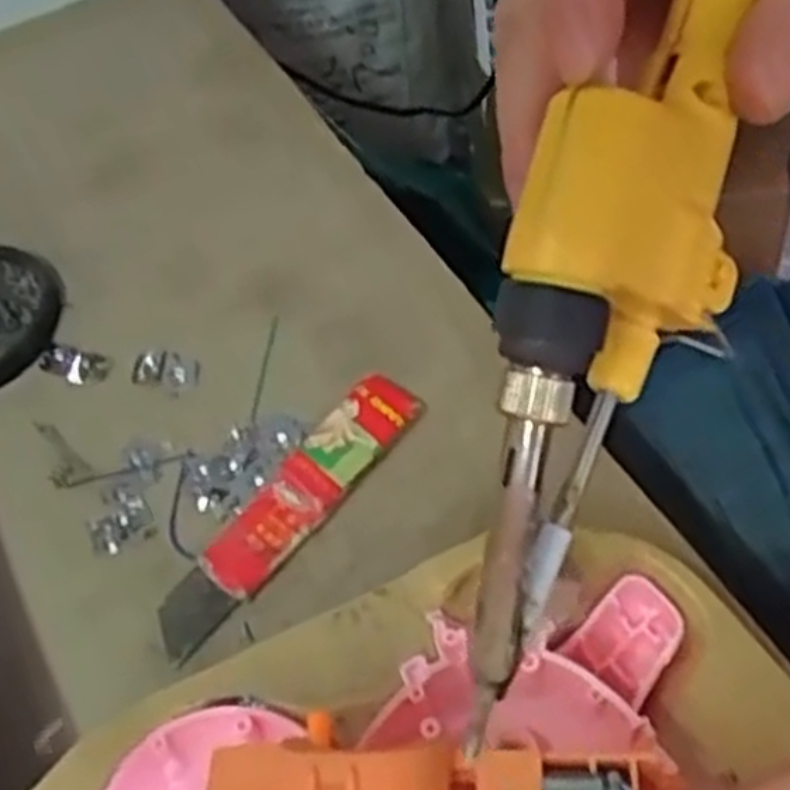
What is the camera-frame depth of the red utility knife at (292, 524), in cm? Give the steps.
Edge pixels: (399, 386), (163, 646)
True span across the view ≈ 11.0 cm
Span in the image = sqrt((399 - 163)^2 + (646 - 386)^2) = 351 px
Focal length ≈ 1040 px
Depth = focal length * true span / span in the image = 1040 * 11.0 / 351 = 32.6 cm
